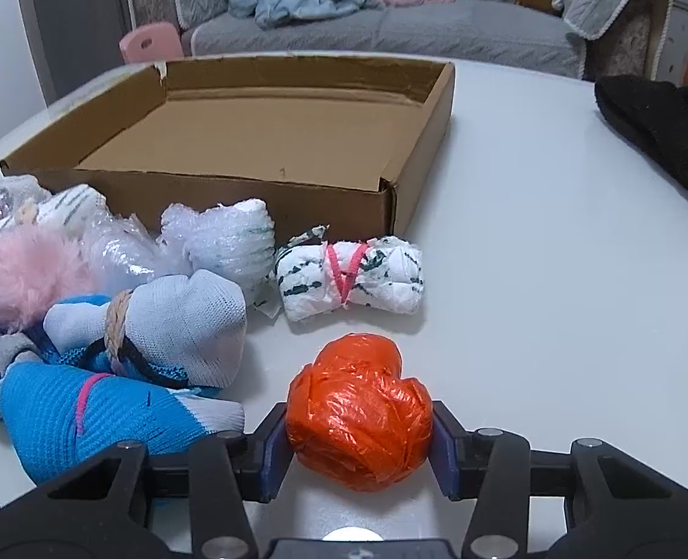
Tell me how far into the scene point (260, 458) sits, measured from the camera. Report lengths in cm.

I'd estimate 9.4 centimetres.

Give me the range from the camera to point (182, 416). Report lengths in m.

It's roughly 0.124 metres from the lens.

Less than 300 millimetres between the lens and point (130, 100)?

No.

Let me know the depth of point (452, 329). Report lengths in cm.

It's roughly 19.9 centimetres from the lens.

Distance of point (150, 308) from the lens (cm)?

I'd say 15.2 centimetres.

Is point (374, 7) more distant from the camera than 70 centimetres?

Yes.

